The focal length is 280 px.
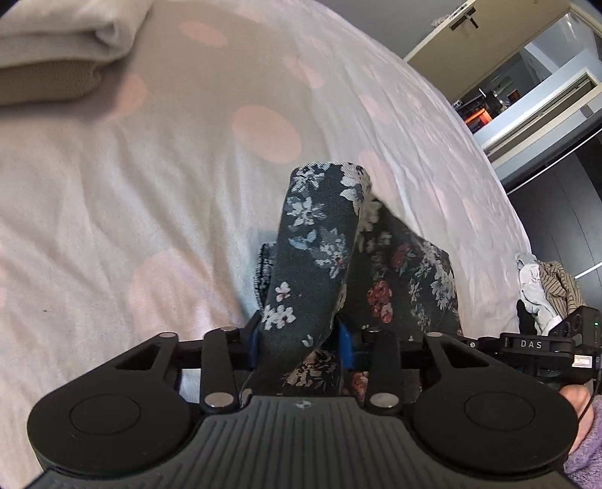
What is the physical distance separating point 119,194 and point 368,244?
0.462 feet

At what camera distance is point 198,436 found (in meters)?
0.048

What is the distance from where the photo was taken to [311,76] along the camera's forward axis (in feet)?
1.022

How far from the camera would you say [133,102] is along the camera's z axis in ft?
0.498

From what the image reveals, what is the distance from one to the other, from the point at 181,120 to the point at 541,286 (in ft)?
2.427

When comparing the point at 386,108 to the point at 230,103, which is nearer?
the point at 230,103

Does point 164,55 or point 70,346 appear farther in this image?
point 164,55

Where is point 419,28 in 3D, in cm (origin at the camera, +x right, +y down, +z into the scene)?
(76.0, -148.9, 130.9)

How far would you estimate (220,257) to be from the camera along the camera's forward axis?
152 millimetres

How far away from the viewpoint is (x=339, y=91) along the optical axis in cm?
33.8

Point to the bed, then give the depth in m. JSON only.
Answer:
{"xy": [150, 188], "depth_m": 0.140}

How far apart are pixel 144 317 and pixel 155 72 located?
0.192m

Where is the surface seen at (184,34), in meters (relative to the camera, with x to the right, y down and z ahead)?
(-0.128, -0.234, 0.213)

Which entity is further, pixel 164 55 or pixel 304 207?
pixel 164 55

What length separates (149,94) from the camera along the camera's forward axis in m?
0.162

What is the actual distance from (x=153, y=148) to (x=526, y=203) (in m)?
2.142

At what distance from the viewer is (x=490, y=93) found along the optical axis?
291.0 cm

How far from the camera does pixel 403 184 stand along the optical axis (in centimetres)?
32.1
